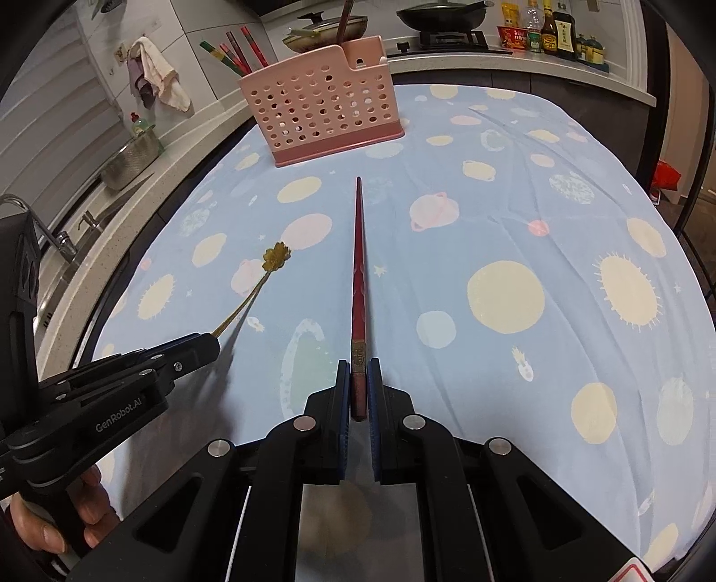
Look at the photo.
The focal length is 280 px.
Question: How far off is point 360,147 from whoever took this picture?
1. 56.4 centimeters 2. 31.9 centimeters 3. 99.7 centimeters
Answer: 2. 31.9 centimeters

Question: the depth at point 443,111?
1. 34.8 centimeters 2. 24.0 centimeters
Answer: 1. 34.8 centimeters

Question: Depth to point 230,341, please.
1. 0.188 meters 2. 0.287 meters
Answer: 1. 0.188 meters

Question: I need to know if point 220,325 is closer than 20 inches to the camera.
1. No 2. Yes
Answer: 2. Yes

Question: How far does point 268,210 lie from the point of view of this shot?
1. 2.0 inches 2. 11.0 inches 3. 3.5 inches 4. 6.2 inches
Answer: 2. 11.0 inches

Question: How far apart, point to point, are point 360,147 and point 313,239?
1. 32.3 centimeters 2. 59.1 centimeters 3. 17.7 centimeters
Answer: 3. 17.7 centimeters

